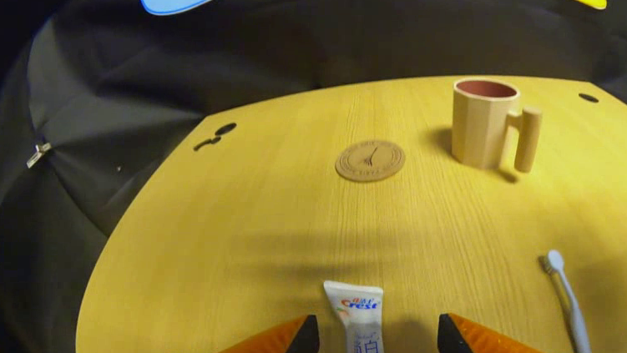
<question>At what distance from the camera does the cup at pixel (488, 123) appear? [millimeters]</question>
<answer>Around 225 mm.</answer>
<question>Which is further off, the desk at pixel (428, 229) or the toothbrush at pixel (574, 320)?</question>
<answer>That's the desk.</answer>
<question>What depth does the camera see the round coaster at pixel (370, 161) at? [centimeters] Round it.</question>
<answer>I'd say 33 cm.</answer>
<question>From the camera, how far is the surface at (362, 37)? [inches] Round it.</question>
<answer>Around 19 in.</answer>
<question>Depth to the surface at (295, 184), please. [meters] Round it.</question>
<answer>It's 0.33 m away.</answer>
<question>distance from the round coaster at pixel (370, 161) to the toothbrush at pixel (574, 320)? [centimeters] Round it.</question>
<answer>I'd say 30 cm.</answer>
